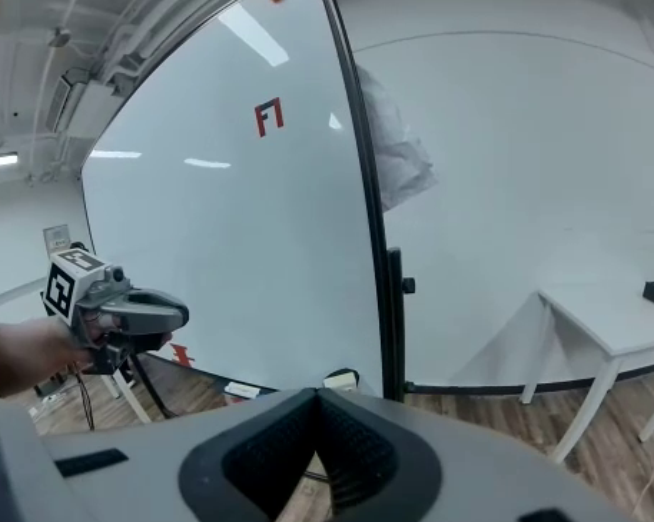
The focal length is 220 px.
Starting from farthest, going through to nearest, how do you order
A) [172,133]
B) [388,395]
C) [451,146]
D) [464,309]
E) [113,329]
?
[464,309]
[451,146]
[172,133]
[388,395]
[113,329]

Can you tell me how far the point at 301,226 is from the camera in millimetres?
351

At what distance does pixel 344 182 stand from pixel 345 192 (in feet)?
0.05

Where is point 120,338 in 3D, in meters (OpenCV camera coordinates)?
(-0.269, 0.094, 0.202)

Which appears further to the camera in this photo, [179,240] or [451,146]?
[451,146]

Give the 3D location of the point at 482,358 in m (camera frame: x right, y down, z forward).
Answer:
(0.987, 0.579, 1.113)

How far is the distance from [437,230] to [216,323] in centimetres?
92.8

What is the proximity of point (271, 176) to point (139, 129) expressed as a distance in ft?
1.59

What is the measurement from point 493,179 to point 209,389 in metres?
2.40

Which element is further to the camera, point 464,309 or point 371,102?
point 464,309

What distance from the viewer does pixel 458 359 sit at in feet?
3.83

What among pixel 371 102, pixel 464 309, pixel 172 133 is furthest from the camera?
pixel 464 309

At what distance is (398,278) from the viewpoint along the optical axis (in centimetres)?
30.8

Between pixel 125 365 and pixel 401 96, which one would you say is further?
pixel 125 365

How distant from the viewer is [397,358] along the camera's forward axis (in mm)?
336

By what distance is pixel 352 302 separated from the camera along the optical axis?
352mm

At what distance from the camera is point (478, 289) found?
88.9 cm

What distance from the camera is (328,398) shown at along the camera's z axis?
0.09 metres

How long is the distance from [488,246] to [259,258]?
955 mm

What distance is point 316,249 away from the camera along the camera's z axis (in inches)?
13.83

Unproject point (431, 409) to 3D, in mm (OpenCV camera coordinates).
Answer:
(690, 936, 1130)

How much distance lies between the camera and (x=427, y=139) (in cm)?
83.4

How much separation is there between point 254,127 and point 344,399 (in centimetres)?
41.1
